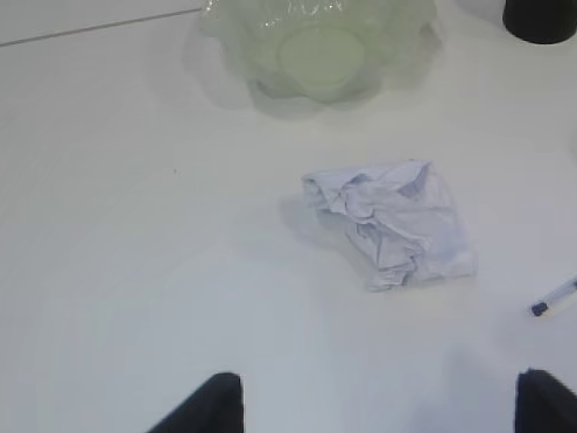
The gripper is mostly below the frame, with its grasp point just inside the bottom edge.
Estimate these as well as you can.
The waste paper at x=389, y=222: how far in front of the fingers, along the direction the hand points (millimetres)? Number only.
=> 282
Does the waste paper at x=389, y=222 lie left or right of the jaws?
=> right
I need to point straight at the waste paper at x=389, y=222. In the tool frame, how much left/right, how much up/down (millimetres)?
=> right: 11 and down: 46
